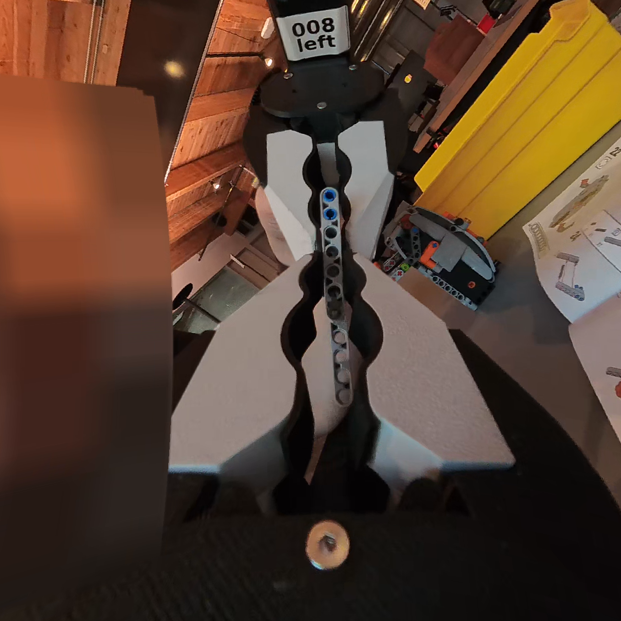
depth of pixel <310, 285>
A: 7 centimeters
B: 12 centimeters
B: 12 centimeters
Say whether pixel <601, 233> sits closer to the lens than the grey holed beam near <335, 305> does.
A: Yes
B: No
B: No
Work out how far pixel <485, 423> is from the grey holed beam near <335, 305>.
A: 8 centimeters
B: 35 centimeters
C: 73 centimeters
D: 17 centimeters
A: 8 centimeters
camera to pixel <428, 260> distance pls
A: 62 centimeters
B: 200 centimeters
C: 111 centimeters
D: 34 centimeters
D: 34 centimeters
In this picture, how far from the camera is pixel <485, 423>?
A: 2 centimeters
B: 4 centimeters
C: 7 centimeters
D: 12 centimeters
C: 7 centimeters
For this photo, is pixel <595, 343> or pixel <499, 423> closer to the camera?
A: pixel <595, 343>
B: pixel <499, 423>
B: pixel <499, 423>
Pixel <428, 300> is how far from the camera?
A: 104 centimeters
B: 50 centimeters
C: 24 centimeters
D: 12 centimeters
B: 50 centimeters
